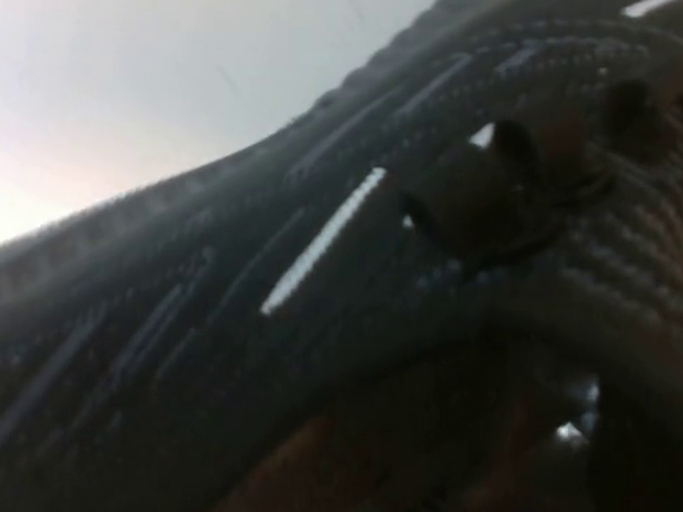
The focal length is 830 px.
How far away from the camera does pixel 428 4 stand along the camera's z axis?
242 mm

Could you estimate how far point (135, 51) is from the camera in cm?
25.5

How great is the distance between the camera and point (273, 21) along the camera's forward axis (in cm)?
24.8

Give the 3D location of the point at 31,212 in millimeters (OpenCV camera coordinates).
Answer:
(-99, -14, 269)

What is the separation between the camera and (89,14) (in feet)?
0.835

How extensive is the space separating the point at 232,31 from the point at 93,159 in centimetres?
6.0

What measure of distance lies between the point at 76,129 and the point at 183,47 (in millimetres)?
43

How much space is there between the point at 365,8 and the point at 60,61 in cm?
9.5

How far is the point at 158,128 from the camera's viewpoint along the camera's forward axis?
0.258 metres

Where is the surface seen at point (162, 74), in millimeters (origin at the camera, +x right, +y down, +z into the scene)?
(-54, -55, 255)

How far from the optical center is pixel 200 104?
255 mm

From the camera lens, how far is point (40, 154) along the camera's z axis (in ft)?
0.868

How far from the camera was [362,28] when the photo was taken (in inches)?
9.65

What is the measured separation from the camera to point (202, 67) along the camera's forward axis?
253 mm

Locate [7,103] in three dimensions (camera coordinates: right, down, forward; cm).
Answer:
(-10.4, -4.8, 26.3)

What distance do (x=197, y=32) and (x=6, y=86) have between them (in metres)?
0.063

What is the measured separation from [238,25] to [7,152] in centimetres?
8.5
